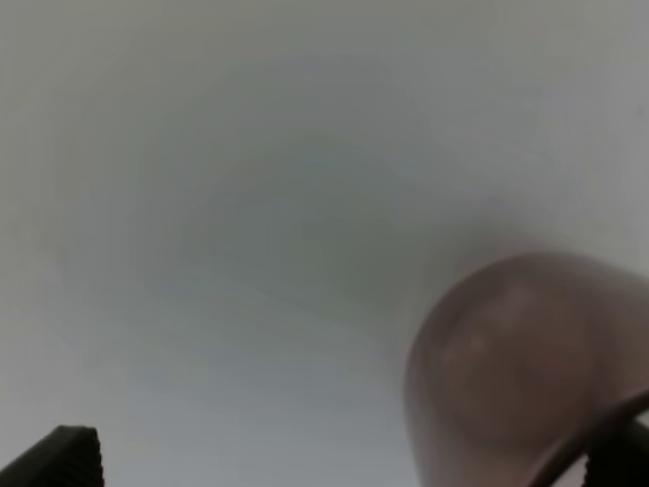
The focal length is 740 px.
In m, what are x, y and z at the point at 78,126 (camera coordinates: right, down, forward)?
(-0.059, -0.028, 0.180)

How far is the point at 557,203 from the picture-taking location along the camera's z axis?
0.185 metres

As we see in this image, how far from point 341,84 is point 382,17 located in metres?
0.018

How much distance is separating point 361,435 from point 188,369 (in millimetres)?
48

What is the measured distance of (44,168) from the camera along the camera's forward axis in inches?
7.15

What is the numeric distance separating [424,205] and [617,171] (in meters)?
0.048

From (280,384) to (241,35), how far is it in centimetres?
8.7

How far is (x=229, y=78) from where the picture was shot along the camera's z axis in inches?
7.05

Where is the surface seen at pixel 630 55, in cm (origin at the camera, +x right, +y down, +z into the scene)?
(7.3, -4.5, 18.0)

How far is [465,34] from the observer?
7.04 inches

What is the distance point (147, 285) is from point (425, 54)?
0.089 meters

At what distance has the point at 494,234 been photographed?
186 millimetres

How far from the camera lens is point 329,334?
18.9 cm

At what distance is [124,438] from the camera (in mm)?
192

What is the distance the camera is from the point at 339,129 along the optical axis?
7.14 inches

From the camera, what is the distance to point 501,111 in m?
0.181

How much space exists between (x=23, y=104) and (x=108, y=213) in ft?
0.106

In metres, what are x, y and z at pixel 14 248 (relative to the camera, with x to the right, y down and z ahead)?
(-0.077, 0.001, 0.184)
